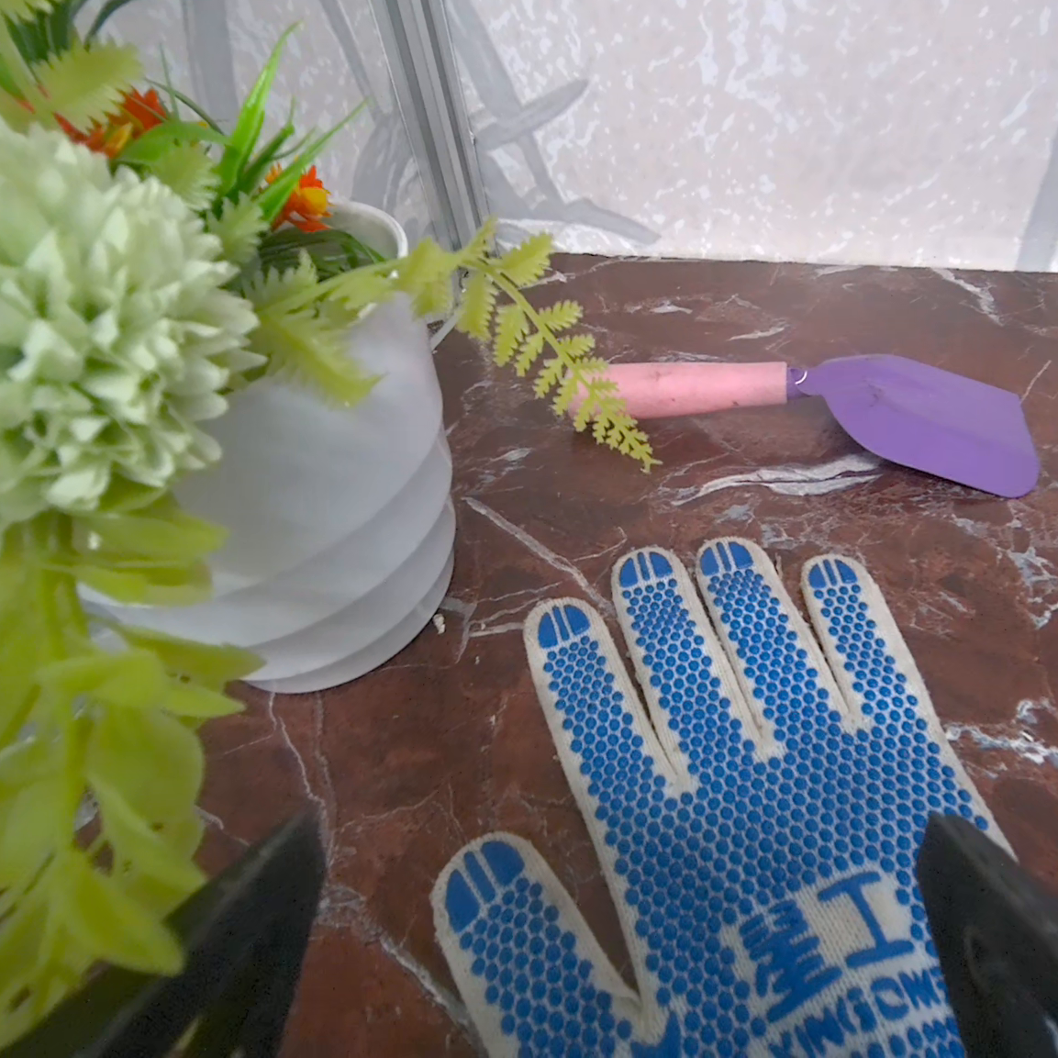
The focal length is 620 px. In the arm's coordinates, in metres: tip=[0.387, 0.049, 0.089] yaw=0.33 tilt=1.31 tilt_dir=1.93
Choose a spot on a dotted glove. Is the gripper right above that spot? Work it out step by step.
Dotted glove: at (734, 816)
Spot straight below the gripper: (650, 993)
Error right in the picture ≈ 0.025 m
Error up in the picture ≈ 0.036 m
Picture right, in the arm's axes = (cos(yaw), sin(yaw)) = (cos(0.33), sin(0.33)) = (0.946, 0.324)
Picture up, in the arm's axes = (-sin(yaw), cos(yaw)) = (-0.324, 0.946)
Move = error right * picture right + error up * picture up = 0.025 * (0.946, 0.324) + 0.036 * (-0.324, 0.946) = (0.012, 0.042) m
Goal = tip + move = (0.387, 0.049) + (0.012, 0.042) = (0.399, 0.091) m
Distance to move = sqrt(0.012^2 + 0.042^2) = 0.044 m
Lined up (within 0.02 m)? 0.044 >= 0.02, so no
